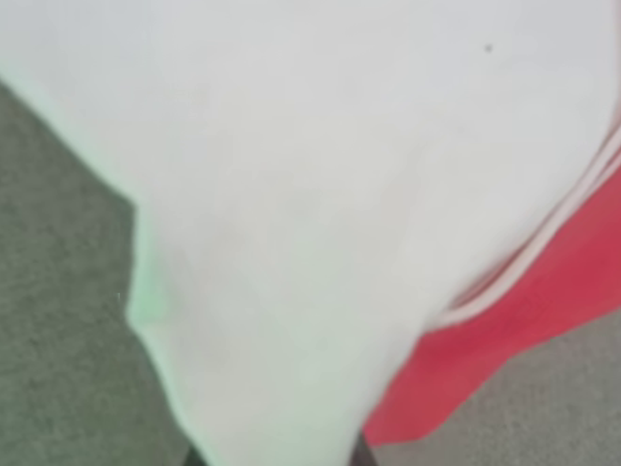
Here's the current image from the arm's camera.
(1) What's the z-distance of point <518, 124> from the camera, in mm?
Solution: Maybe 145 millimetres.
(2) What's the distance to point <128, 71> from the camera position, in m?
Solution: About 0.112 metres from the camera.
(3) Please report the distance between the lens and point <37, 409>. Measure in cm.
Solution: Roughly 11.3 centimetres.
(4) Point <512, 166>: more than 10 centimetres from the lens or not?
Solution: yes
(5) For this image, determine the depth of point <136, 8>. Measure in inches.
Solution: 4.4 inches.
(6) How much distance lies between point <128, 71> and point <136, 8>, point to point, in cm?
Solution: Roughly 1.0 centimetres in a straight line.
